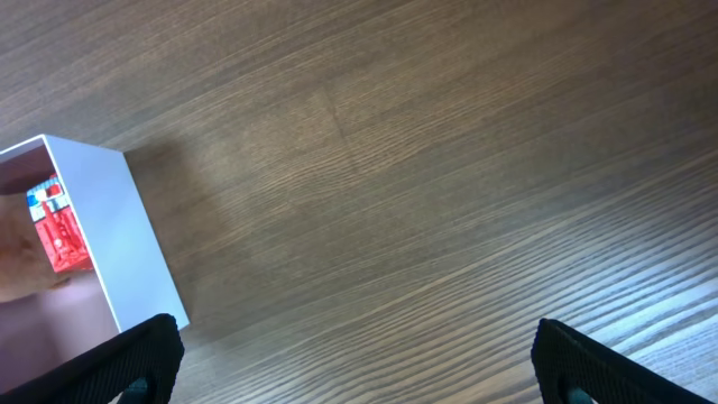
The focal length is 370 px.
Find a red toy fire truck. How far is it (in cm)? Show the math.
Location: (48, 202)
Opposite edges: (40, 184), (74, 269)
Apparent span = sqrt((74 - 40)^2 + (269 - 184)^2) = 92 px
Physical span ≈ 7.7 cm
Depth = focal length * physical span / apparent span = 370 * 7.7 / 92 = 31.0 cm
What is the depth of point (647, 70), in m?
0.35
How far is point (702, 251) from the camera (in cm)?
34.2
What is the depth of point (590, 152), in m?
0.35
